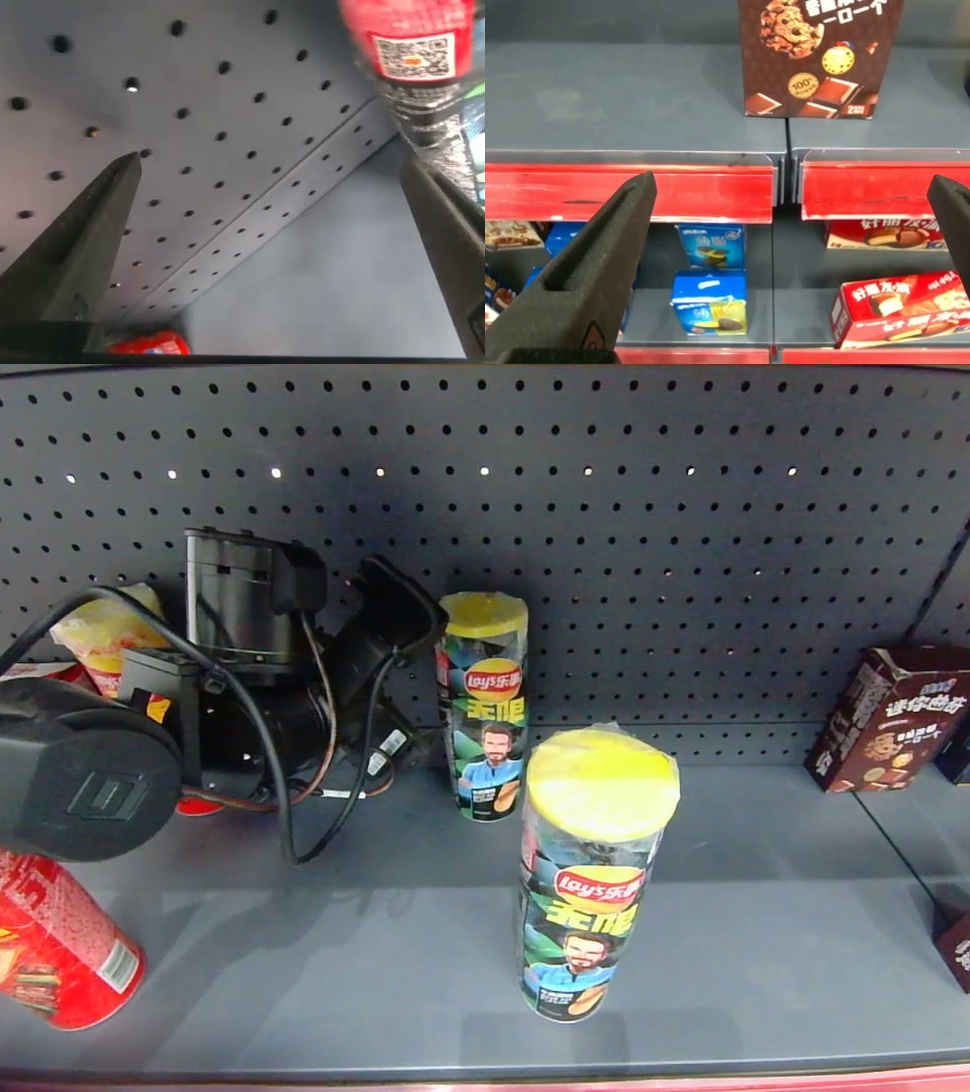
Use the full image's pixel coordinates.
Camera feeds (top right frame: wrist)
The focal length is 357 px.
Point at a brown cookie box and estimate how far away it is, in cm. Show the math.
Location: (815, 54)
Edge pixels: (742, 59), (887, 59)
Apparent span = 887 - 742 = 145 px
Actual span ~ 8.4 cm
Depth = focal length * actual span / apparent span = 357 * 8.4 / 145 = 20.7 cm
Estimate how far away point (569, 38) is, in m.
0.321
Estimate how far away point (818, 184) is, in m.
0.220
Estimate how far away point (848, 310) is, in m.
0.444
